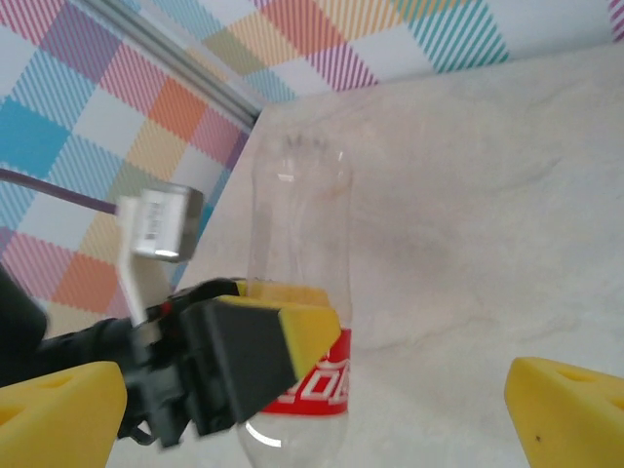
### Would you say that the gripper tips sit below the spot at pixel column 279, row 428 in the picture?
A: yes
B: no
B: no

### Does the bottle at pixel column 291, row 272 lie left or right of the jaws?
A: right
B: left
B: left

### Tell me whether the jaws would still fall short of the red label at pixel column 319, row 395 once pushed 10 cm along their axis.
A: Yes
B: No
B: No

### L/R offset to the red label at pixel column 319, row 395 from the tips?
Right 0.4 cm.

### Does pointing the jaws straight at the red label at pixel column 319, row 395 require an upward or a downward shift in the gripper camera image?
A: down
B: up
A: down

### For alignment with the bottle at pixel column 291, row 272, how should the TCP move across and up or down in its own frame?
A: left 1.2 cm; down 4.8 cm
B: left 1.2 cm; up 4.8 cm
A: left 1.2 cm; down 4.8 cm

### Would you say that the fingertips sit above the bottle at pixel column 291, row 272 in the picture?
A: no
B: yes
A: no

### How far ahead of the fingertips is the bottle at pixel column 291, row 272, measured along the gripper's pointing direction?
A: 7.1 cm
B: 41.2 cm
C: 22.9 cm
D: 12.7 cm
D: 12.7 cm

